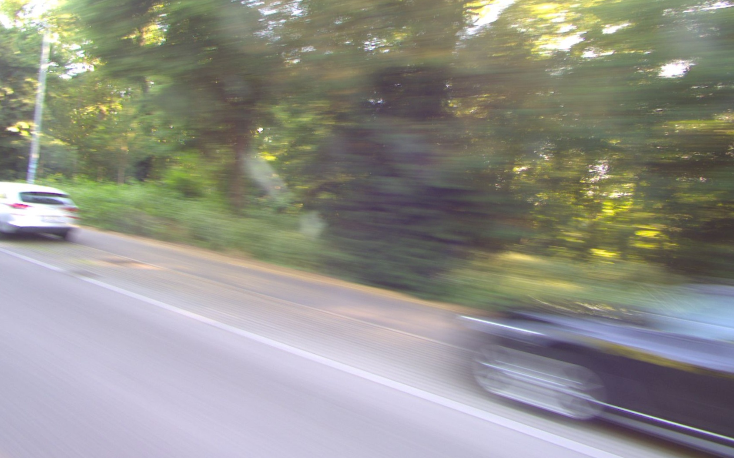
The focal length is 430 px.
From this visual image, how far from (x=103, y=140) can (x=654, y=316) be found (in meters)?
30.6

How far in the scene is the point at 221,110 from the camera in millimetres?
13786

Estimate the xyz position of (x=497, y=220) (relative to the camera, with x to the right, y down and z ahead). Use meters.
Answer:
(2.72, -0.16, 8.98)

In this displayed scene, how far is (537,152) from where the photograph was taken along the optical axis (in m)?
7.51

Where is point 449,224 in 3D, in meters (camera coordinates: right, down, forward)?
(1.76, -0.08, 9.25)

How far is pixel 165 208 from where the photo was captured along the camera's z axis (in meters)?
17.1

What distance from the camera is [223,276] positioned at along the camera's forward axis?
9.52 metres

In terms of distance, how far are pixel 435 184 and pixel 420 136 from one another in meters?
1.05

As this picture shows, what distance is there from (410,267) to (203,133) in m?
9.19

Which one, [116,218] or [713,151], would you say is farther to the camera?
[116,218]

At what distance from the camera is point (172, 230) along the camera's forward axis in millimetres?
15148

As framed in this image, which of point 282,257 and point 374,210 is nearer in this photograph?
point 374,210

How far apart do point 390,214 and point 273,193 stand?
898 inches

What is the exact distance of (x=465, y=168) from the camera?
7889 millimetres

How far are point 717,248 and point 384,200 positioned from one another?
21.5 ft

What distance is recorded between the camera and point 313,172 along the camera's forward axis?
722 inches

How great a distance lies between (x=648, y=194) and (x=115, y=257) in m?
11.7

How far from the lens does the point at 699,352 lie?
347 cm

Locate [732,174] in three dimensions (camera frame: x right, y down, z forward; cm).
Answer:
(587, -84, 698)

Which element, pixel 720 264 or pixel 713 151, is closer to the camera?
pixel 713 151

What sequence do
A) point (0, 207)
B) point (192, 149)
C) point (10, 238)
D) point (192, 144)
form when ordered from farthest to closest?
point (192, 149) > point (192, 144) > point (10, 238) > point (0, 207)

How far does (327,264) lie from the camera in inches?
439

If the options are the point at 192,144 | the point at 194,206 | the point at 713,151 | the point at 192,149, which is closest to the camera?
the point at 713,151
